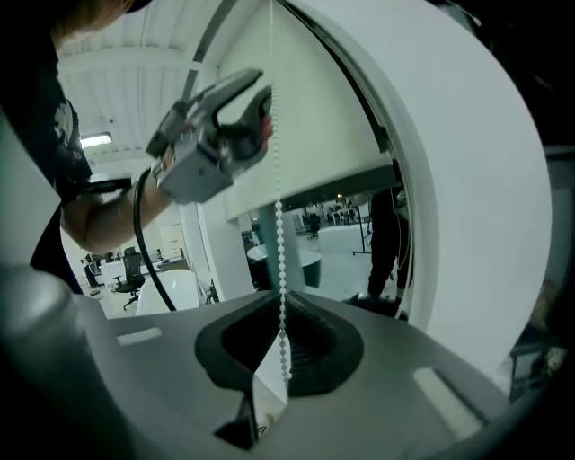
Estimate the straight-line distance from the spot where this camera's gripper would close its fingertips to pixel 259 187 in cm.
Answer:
45.8

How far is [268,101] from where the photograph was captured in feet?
0.509

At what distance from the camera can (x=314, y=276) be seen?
1.330 meters

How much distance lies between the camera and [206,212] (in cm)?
64.4

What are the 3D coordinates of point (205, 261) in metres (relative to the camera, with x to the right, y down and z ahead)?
(-1.276, 0.548, 1.906)

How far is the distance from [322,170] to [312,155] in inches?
2.05

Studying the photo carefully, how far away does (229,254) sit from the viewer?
2.293ft

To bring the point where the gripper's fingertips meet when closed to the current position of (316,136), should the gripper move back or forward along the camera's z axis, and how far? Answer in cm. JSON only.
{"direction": "forward", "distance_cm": 20.7}

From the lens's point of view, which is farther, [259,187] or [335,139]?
[259,187]

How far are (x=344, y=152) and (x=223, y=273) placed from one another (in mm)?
743

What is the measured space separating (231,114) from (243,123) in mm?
667

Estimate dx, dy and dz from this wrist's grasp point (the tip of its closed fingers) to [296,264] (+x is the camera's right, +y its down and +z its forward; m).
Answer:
(0.081, 0.232, 0.895)

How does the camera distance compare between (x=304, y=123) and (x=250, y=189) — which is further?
(x=250, y=189)

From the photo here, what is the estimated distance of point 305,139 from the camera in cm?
33.4

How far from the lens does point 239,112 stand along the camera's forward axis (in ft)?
1.728

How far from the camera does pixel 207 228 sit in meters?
0.642

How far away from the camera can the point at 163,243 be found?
3.535 m

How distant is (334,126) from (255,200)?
377mm

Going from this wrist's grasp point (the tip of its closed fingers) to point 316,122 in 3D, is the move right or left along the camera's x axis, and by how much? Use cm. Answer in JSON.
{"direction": "right", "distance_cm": 8.5}

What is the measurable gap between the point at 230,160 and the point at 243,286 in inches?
28.56

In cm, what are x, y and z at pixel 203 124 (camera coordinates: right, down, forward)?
(-10.5, -12.8, 13.1)

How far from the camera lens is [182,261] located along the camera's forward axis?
72.67 inches

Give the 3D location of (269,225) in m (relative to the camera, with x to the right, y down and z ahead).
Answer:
(-0.118, -0.006, 0.930)

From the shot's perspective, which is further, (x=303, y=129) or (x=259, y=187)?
(x=259, y=187)

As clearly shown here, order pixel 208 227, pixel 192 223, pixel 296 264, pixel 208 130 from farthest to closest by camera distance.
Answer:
1. pixel 192 223
2. pixel 296 264
3. pixel 208 227
4. pixel 208 130

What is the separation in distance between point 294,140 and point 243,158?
26.1cm

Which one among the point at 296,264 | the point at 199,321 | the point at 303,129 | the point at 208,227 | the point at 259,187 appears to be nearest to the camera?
the point at 199,321
